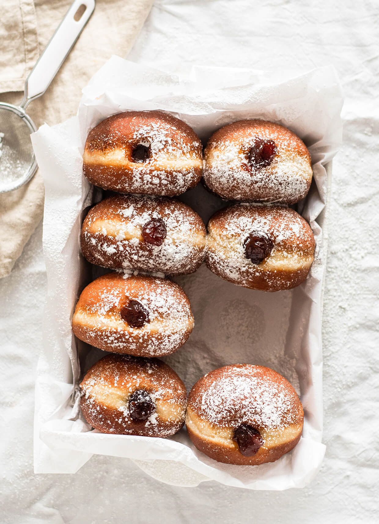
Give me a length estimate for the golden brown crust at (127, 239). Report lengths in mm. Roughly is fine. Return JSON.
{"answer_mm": 88}

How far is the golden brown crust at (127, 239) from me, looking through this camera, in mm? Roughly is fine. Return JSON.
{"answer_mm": 499}

